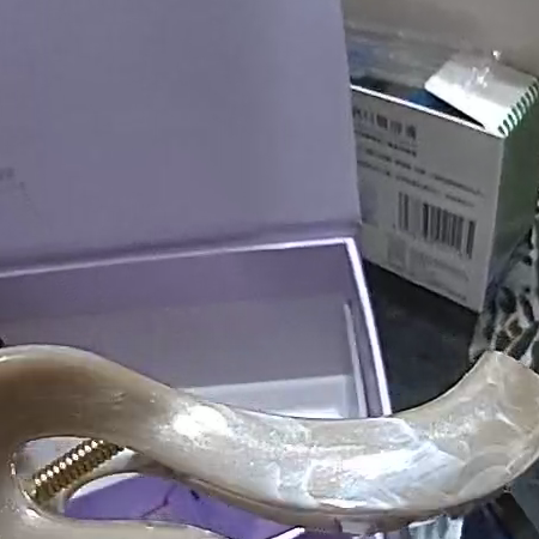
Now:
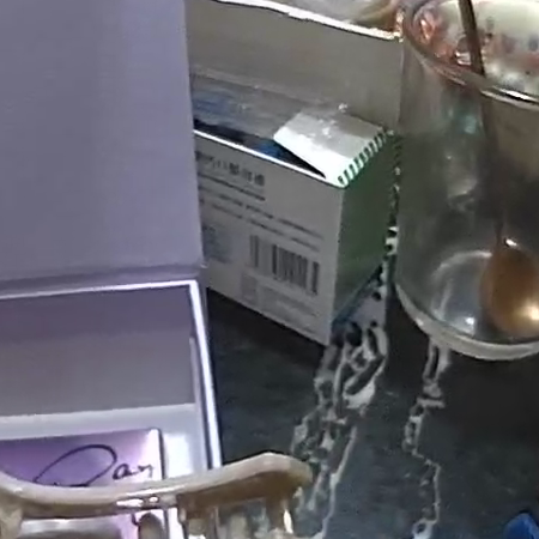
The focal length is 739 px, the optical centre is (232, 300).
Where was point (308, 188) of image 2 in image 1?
[466, 140]
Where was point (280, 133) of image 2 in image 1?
[432, 82]
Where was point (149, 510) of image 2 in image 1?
moved
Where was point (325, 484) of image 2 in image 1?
hidden
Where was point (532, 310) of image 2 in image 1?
out of view
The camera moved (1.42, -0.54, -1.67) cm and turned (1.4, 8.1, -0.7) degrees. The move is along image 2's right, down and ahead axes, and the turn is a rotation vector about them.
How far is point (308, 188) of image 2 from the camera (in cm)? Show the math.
Match in image 1: (466, 140)
Lens distortion: too large to triangulate
Depth by eye ≈ 22.1 cm
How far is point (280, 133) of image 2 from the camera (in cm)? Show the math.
Match in image 1: (432, 82)
Lens distortion: too large to triangulate
Depth by eye ≈ 22.8 cm
